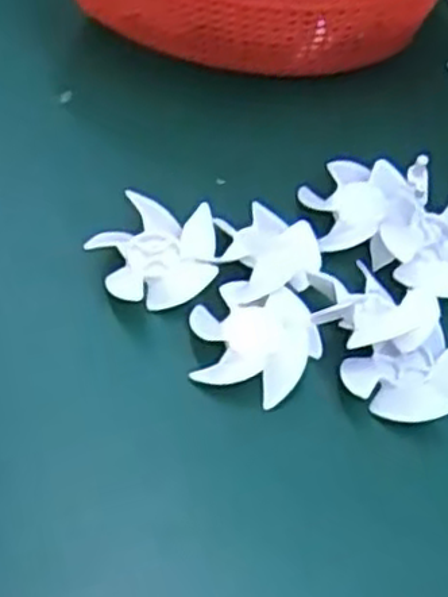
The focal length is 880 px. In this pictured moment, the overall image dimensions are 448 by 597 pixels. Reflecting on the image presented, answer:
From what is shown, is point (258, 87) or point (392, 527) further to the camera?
point (258, 87)

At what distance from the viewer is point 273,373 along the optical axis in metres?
0.276

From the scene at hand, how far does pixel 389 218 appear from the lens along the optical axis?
30.4 cm

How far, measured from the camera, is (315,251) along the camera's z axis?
301 mm

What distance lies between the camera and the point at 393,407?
275 millimetres

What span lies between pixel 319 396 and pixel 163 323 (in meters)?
0.056

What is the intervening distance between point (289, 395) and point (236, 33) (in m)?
0.133

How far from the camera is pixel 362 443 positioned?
27.3 centimetres

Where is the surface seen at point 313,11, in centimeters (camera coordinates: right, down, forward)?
(2.9, -9.6, 31.3)

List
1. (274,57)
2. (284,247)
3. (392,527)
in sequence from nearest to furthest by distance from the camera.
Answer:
(392,527) < (284,247) < (274,57)

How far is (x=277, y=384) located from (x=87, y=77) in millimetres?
151

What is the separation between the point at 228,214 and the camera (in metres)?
0.294

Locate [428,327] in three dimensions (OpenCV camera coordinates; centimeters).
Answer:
(6.3, 1.0, 27.9)

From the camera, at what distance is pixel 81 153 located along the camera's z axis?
1.092 ft

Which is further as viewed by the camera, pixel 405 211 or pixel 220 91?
pixel 220 91

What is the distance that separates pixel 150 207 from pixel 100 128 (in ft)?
0.178

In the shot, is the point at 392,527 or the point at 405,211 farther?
the point at 405,211

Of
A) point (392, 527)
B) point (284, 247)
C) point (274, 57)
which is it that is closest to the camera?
point (392, 527)

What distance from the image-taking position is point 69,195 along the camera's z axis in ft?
1.065

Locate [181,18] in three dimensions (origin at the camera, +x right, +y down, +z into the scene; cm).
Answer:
(-1.6, -9.7, 32.1)

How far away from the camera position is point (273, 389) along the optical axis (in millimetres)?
276

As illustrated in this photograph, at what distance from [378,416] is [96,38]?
0.189 meters
